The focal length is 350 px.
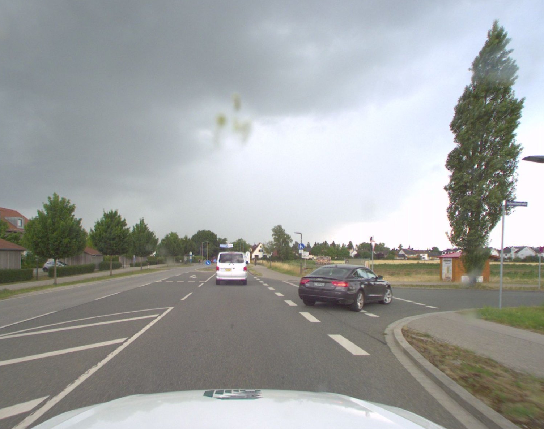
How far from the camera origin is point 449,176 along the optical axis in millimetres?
24282

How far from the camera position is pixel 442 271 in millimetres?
30671

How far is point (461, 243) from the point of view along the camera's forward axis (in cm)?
2298

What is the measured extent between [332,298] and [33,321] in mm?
7905

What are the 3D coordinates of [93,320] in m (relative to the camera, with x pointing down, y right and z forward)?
(2.59, -4.49, 8.00)

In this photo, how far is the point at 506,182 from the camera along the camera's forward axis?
22781mm

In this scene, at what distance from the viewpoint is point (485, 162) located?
22.6m

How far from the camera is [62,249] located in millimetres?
23389

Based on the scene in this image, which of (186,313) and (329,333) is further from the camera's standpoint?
(186,313)

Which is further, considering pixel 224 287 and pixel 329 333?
pixel 224 287

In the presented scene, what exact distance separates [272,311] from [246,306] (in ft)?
3.85

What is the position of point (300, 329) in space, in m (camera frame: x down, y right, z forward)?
(2.43, 0.56, 7.39)

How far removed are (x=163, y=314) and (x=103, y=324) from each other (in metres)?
1.83

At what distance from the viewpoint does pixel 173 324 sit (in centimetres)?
761

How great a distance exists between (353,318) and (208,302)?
5157mm

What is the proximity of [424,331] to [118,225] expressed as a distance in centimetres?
3445

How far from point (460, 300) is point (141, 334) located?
552 inches

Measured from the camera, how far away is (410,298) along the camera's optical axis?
1550cm

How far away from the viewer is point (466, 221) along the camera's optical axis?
78.1ft

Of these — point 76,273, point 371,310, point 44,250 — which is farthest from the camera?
point 76,273

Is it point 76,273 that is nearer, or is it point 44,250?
point 44,250

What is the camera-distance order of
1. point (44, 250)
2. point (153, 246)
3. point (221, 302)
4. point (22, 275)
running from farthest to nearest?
point (153, 246) → point (22, 275) → point (44, 250) → point (221, 302)

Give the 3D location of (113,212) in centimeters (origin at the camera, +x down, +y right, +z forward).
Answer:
(-29, -1742, 3651)
